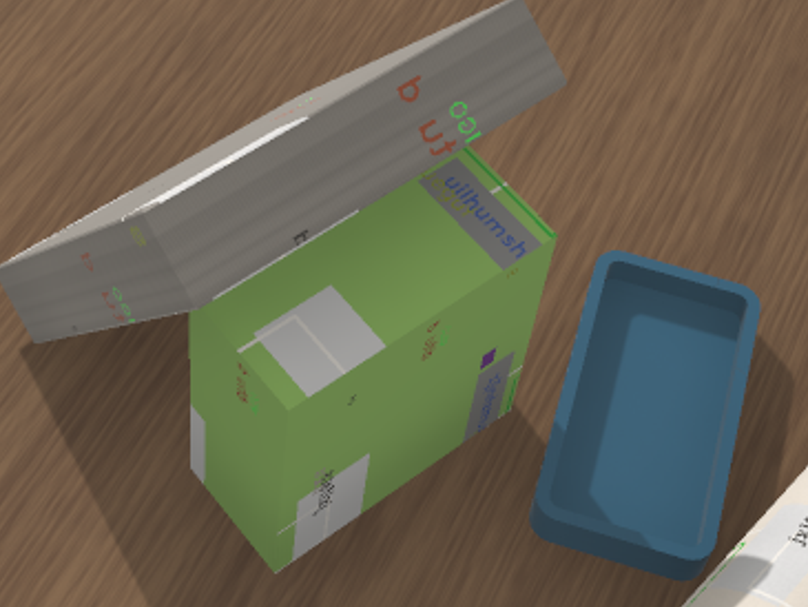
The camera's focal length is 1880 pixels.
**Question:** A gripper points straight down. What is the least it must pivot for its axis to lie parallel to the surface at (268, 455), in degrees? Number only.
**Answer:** 0

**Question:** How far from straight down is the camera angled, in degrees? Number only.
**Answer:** 33

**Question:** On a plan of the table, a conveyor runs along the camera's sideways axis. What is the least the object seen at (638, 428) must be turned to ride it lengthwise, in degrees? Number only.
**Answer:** 74

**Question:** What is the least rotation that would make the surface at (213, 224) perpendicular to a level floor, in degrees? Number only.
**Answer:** 56

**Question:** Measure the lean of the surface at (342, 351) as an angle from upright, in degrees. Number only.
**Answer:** 90

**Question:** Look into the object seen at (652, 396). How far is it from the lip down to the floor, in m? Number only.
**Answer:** 0.008

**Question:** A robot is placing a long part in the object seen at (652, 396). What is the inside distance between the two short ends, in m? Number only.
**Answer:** 0.070

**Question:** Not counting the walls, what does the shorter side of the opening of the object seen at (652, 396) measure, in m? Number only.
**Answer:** 0.035

